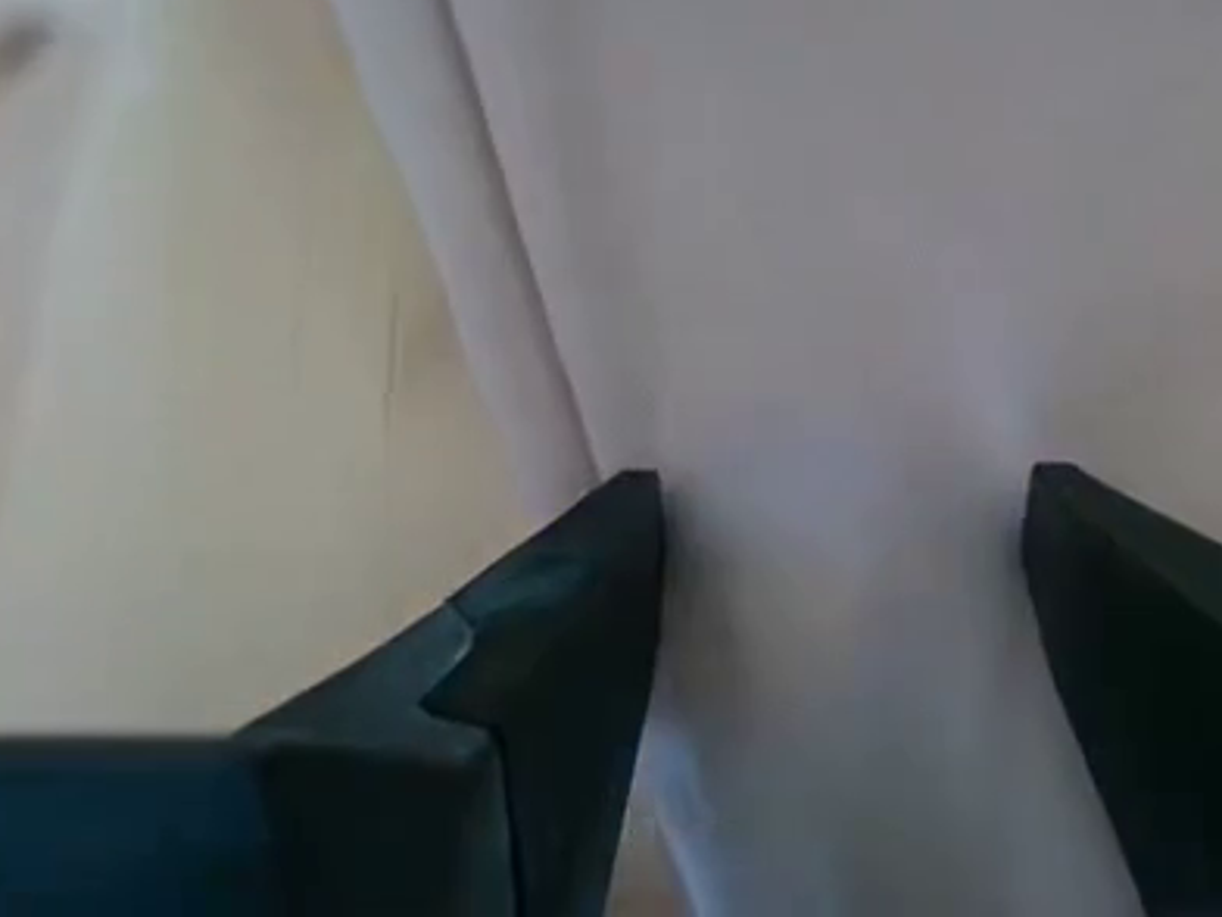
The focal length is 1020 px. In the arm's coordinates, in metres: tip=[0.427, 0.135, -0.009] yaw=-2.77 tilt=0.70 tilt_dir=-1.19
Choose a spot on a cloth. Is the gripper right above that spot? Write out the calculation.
Cloth: pixel (830, 528)
Spot straight below the gripper: (847, 537)
Gap right in the image ≈ -0.002 m
Gap up in the image ≈ 0.001 m
Image right, in the arm's axes = (cos(yaw), sin(yaw)) = (cos(-2.77), sin(-2.77)) = (-0.932, -0.363)
Image up, in the arm's axes = (-sin(yaw), cos(yaw)) = (0.363, -0.932)
Move = gap right · image right + gap up · image up = -0.002 · (-0.932, -0.363) + 0.001 · (0.363, -0.932) = (0.002, 0.000) m
Goal = tip + move = (0.427, 0.135) + (0.002, 0.000) = (0.429, 0.135) m
Distance to move = √(0.002² + 0.000²) = 0.002 m
Lined up (within 0.02 m)? 0.002 < 0.02, so yes
